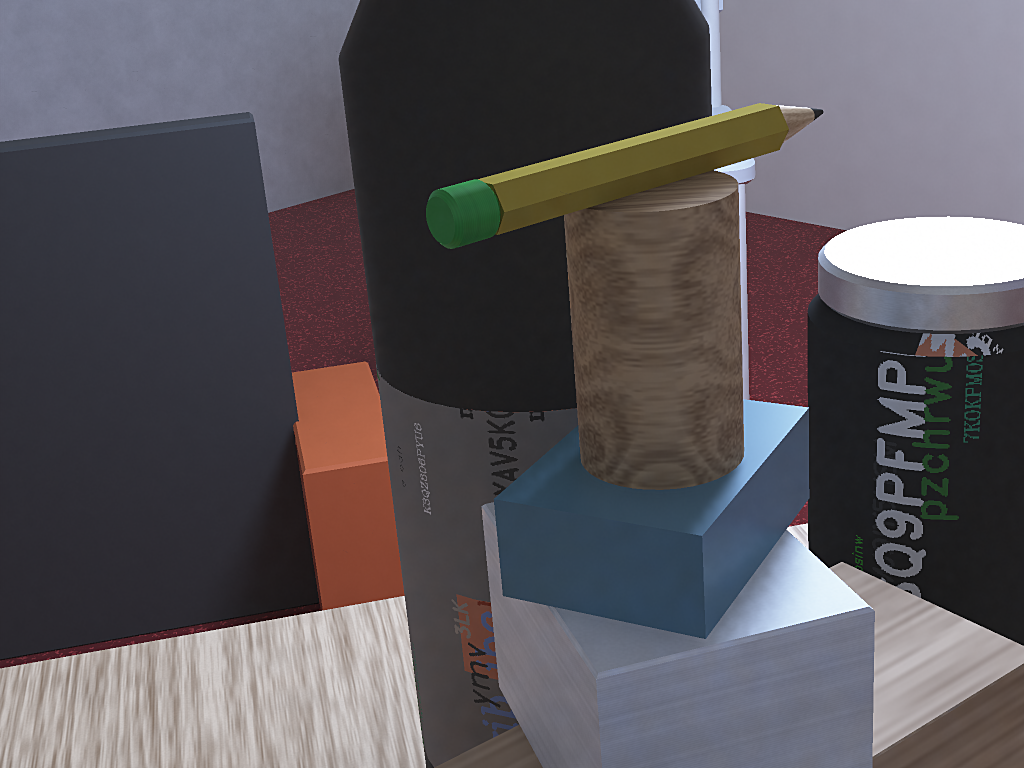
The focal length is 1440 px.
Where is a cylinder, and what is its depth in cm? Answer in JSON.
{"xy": [659, 333], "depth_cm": 25.8}
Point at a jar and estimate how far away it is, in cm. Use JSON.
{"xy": [922, 412], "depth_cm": 43.1}
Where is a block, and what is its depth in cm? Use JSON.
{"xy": [653, 533], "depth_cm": 25.7}
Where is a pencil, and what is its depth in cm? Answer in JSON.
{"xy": [608, 172], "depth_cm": 25.1}
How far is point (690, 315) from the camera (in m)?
0.257
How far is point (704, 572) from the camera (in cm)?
25.5
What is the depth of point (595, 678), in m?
0.252
